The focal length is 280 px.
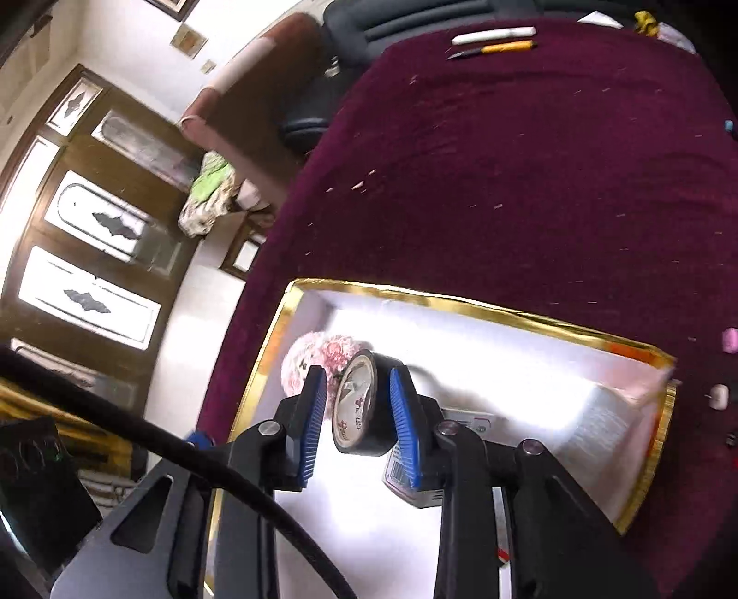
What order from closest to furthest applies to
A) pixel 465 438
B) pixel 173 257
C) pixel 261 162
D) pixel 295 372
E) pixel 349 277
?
pixel 465 438 < pixel 295 372 < pixel 349 277 < pixel 261 162 < pixel 173 257

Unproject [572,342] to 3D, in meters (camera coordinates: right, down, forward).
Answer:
(0.086, 0.015, 0.089)

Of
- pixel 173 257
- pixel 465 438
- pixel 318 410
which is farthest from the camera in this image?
pixel 173 257

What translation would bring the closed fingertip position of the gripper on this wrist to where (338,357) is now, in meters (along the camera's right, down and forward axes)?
(-0.011, -0.008, 0.030)

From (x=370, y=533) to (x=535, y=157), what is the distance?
0.902 ft

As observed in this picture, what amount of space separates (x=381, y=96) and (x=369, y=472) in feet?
1.284

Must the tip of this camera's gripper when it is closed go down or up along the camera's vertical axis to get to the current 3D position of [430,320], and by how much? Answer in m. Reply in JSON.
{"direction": "up", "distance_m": 0.029}

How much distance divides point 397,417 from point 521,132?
223mm

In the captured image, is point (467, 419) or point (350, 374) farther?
point (350, 374)

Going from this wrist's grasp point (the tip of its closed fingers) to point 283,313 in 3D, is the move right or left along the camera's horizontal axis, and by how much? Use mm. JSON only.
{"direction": "left", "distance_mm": 48}

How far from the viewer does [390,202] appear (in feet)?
0.719

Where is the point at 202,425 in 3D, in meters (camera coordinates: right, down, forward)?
(-0.160, 0.125, 0.252)

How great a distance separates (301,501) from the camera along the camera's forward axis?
0.553 feet

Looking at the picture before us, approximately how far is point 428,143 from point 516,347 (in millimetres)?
191

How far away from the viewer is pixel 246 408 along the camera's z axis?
17.3cm

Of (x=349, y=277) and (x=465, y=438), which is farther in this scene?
(x=349, y=277)

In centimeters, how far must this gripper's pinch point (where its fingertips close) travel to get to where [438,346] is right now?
5.0

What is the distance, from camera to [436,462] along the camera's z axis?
0.232 ft

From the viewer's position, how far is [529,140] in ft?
0.533

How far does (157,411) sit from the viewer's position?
6.982 feet

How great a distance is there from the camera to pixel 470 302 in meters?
0.121

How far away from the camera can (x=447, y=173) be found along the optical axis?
0.645 feet

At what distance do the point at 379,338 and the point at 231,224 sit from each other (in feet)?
3.767

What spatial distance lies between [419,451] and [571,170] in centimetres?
19.6

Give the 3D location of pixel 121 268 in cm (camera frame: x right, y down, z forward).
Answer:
(-228.5, -36.6, 209.5)

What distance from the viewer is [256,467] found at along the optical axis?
0.215 feet

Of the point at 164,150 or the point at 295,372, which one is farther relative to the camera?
the point at 164,150
